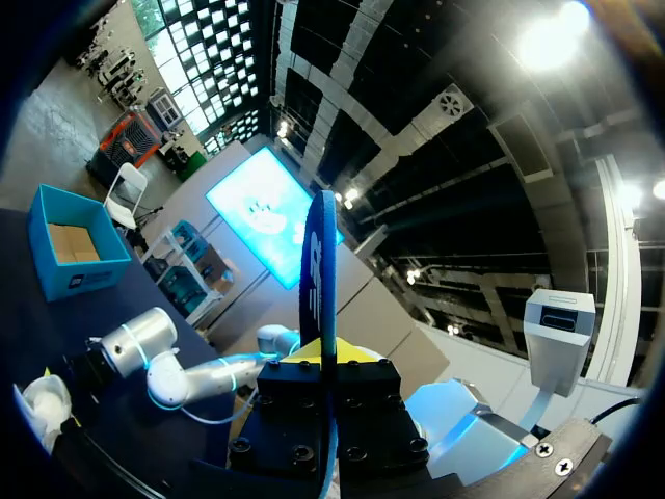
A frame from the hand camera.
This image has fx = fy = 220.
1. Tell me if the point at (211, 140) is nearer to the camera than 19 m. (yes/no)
Yes
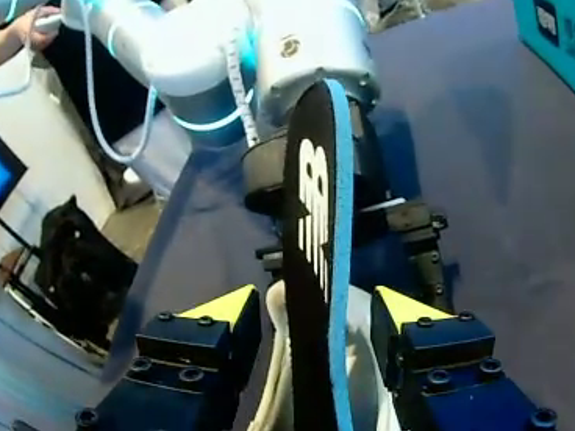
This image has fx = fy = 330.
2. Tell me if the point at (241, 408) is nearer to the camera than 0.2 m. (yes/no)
No
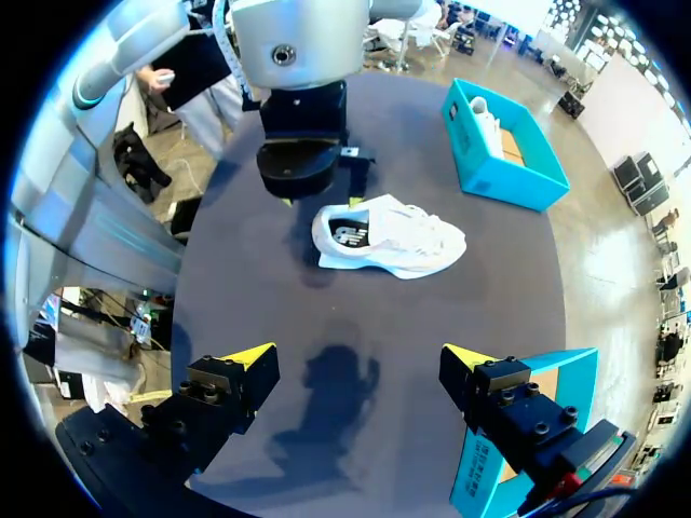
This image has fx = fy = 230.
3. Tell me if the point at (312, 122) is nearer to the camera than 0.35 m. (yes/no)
Yes
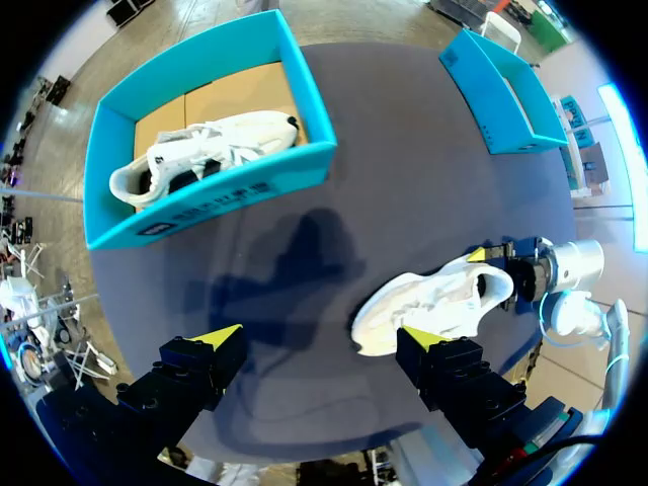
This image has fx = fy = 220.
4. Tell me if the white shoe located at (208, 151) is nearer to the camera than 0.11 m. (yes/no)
No
